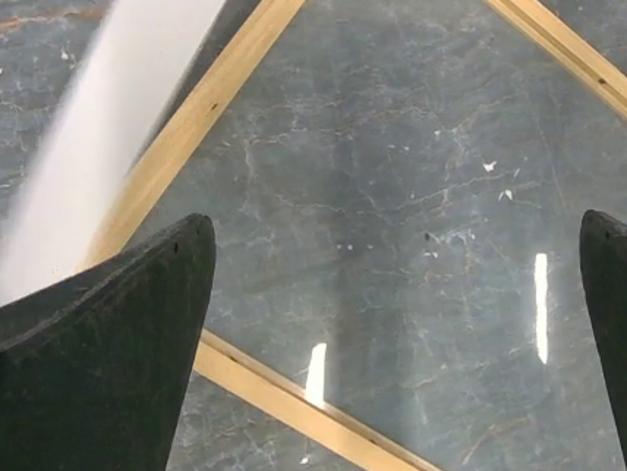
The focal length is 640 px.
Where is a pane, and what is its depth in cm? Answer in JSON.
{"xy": [403, 163], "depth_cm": 43.3}
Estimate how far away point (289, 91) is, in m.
0.411
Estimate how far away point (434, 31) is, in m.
0.454
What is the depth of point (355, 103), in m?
0.426
